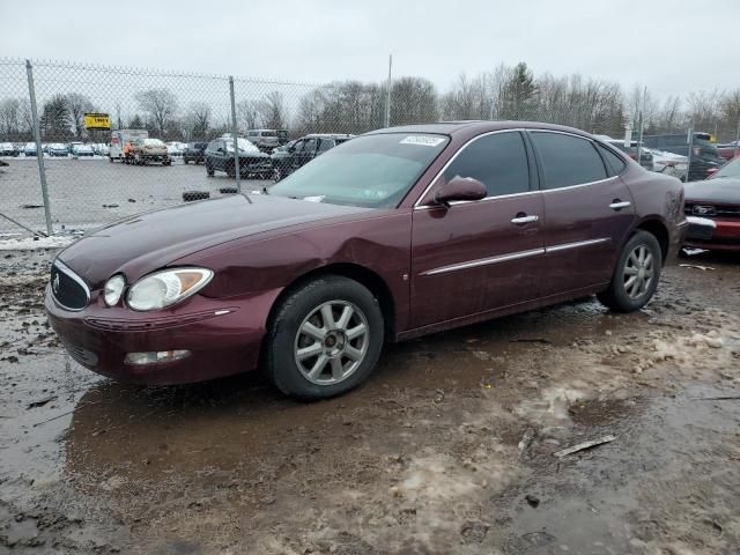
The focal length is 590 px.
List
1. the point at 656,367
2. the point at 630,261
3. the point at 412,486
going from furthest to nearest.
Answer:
the point at 630,261
the point at 656,367
the point at 412,486

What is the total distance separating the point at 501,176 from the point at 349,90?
9181mm

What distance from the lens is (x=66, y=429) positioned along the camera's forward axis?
3.09m

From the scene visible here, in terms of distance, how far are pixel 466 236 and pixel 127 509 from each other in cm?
241

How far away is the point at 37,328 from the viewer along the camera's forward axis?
181 inches

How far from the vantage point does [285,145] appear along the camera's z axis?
14.8 metres

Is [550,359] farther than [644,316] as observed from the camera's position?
No

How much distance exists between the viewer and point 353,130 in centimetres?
1158

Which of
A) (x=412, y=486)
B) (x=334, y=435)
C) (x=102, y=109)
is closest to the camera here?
(x=412, y=486)

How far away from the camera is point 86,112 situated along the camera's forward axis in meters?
9.00

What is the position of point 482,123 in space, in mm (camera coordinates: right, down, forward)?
(819, -1121, 4316)

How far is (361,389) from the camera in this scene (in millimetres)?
3566

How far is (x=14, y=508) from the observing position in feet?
7.98

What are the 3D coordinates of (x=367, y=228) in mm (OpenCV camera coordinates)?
(-17, -281, 3395)

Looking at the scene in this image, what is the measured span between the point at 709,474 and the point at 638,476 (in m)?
0.33

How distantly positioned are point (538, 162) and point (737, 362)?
1916 millimetres

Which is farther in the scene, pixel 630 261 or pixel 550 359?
pixel 630 261

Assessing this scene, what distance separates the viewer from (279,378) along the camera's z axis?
3145 millimetres

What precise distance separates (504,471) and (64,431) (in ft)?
7.29

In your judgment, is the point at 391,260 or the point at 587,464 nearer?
the point at 587,464

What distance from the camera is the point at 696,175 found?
16688 millimetres

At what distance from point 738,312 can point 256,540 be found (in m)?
4.77

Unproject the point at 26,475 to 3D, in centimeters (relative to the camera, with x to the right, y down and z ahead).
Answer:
(-154, 89, 267)
